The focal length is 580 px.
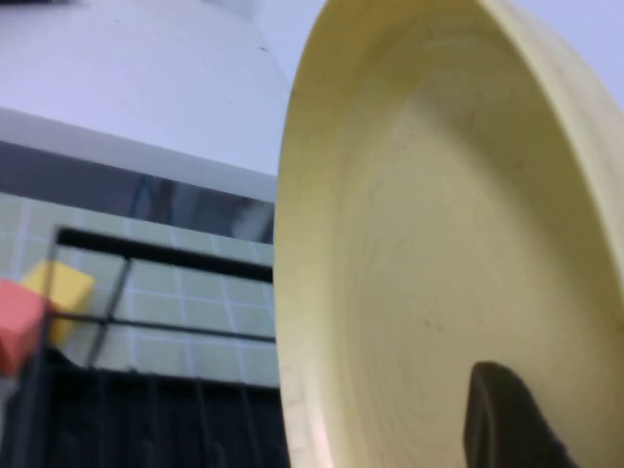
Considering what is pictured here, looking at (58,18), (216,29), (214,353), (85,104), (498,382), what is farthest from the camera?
(216,29)

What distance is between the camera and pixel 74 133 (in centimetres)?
53.0

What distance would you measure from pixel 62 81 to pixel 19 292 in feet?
0.96

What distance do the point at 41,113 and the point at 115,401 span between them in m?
0.29

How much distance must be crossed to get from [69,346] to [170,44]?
1.667 ft

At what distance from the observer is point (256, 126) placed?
68.3 centimetres

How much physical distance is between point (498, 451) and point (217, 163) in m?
0.53

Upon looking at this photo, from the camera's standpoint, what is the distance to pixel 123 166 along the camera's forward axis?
0.56 metres

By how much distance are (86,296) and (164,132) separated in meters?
0.23

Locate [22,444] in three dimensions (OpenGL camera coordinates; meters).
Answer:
(-0.120, -0.086, -0.253)

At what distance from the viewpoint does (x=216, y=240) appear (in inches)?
18.84

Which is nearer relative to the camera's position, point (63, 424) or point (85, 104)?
point (63, 424)

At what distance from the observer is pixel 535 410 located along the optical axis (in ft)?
0.31

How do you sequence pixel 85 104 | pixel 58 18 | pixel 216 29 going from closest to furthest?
pixel 85 104 < pixel 58 18 < pixel 216 29

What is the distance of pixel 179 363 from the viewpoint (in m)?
0.41

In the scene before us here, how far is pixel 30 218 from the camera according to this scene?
0.43 m

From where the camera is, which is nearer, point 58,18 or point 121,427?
point 121,427

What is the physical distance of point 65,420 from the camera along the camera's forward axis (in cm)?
32.0

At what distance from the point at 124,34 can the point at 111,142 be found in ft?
0.85

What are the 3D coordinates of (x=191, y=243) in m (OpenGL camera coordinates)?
(-0.089, -0.001, -0.464)

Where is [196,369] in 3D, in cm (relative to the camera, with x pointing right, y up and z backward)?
(-7.5, -8.8, -40.7)

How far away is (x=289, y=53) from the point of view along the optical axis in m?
0.86

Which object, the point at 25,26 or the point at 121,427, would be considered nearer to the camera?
the point at 121,427
